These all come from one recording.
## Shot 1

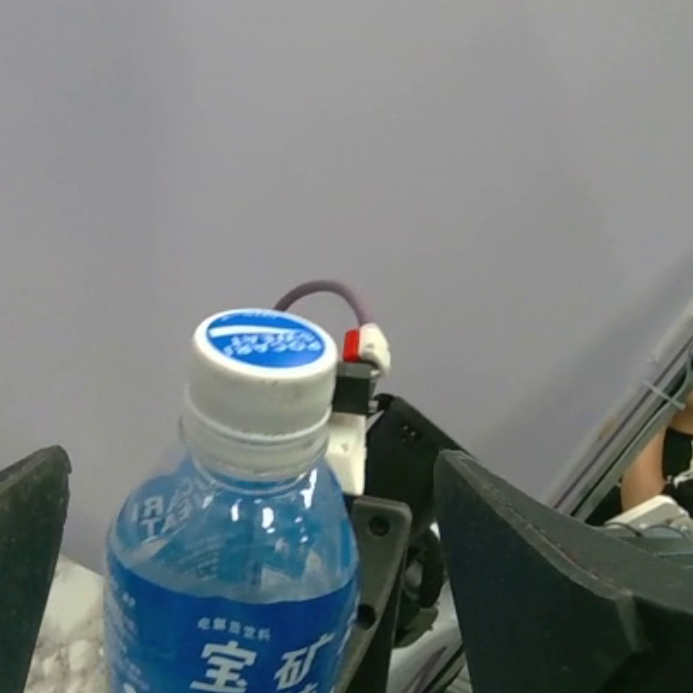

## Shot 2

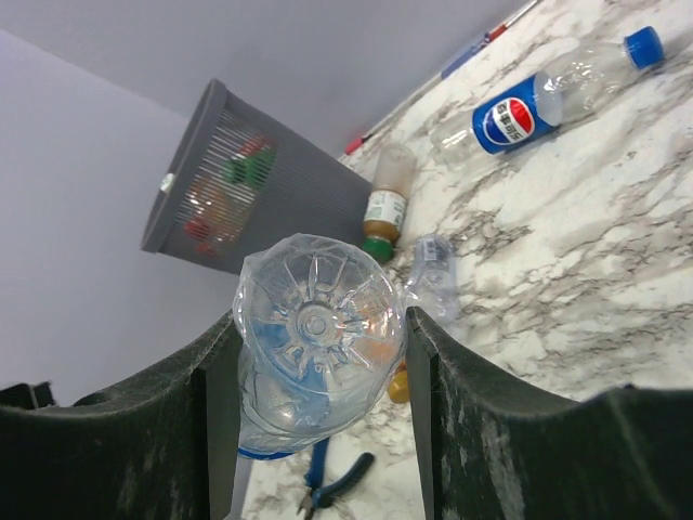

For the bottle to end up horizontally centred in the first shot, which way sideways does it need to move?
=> right
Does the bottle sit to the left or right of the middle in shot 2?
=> right
